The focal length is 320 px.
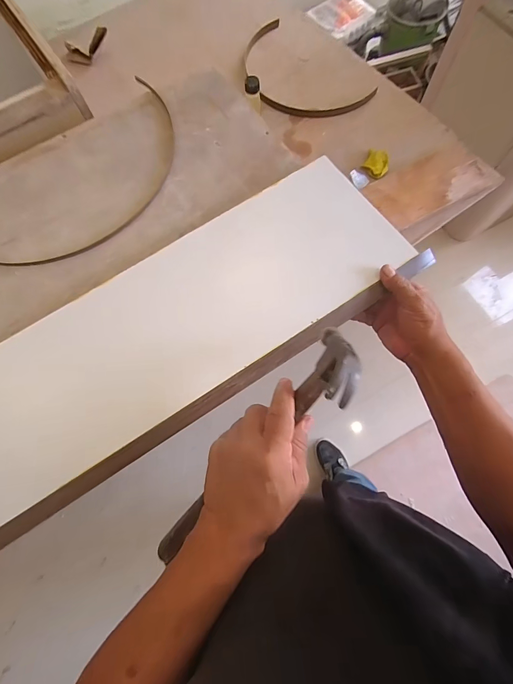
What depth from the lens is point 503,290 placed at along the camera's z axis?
1480 millimetres

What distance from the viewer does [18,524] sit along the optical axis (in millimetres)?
367

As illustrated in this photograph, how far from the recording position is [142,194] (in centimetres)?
51.2

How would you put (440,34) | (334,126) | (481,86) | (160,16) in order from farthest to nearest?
(440,34), (481,86), (160,16), (334,126)

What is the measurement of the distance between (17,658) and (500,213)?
266.0 cm

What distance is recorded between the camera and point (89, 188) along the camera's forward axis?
519mm

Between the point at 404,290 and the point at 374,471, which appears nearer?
the point at 404,290

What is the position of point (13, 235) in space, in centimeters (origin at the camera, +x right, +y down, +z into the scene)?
(-37.1, -16.3, 49.6)

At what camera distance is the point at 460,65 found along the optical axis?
47.97 inches

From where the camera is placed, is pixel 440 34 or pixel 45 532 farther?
pixel 440 34

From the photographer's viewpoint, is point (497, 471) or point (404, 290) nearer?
point (497, 471)

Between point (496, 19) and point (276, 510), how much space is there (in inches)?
63.06

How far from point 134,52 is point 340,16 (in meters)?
1.408

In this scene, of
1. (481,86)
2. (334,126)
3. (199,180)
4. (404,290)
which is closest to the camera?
(404,290)

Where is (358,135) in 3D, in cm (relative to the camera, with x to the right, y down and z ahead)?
(26.5, -53.9, 84.7)

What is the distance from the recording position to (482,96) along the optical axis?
119.9 cm

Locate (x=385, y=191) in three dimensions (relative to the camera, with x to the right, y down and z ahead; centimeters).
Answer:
(30.1, -35.1, 75.6)

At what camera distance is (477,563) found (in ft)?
0.685

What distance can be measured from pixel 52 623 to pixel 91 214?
1543 millimetres

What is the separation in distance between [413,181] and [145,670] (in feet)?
3.134

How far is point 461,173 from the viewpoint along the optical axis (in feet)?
2.533

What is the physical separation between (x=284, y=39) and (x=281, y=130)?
1.153ft

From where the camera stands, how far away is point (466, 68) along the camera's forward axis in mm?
1198
